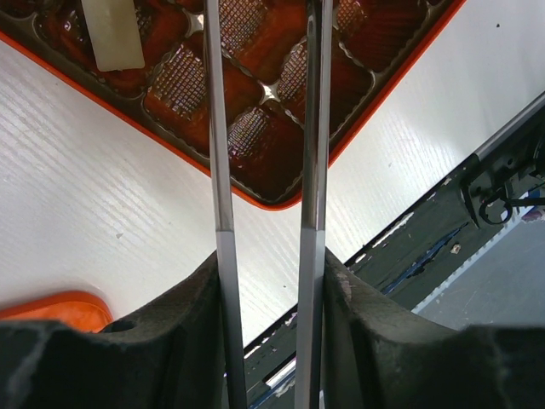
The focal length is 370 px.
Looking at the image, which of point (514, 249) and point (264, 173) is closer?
point (264, 173)

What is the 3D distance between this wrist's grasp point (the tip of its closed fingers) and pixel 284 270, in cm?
14.7

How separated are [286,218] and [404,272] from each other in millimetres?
153

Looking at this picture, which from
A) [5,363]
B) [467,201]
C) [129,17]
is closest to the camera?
[5,363]

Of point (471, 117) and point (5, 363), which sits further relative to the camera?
point (471, 117)

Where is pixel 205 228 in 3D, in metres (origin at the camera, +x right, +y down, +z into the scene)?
(-0.045, 0.016, 0.247)

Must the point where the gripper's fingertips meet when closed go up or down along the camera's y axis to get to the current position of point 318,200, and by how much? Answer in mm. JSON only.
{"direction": "up", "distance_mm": 20}

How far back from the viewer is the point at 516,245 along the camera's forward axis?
1.368 feet

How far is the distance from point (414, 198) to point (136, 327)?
0.289 meters

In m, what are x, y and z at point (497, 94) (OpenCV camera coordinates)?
(0.189, -0.092, 0.303)

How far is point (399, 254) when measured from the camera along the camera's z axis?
338mm

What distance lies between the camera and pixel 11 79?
0.171m

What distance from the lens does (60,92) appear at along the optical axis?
18.1 centimetres

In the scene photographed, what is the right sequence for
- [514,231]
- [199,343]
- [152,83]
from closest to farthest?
1. [199,343]
2. [152,83]
3. [514,231]

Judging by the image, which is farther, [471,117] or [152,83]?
[471,117]

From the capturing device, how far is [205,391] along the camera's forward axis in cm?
8.7

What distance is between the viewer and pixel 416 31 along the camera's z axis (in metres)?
0.187

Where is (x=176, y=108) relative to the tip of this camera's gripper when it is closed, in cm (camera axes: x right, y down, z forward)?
(-5.1, -7.0, 4.9)

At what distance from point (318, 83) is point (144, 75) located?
0.375 feet

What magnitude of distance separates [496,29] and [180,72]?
240 millimetres

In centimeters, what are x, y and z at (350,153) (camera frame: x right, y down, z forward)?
(5.7, -3.7, 26.9)

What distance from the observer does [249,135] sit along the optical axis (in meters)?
0.209

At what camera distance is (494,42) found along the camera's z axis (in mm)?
278

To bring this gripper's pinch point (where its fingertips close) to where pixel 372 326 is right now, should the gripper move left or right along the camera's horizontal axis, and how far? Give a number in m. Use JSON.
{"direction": "right", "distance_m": 0.020}

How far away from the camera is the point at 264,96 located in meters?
0.203

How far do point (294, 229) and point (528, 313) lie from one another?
0.440 metres

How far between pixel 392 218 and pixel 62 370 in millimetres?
307
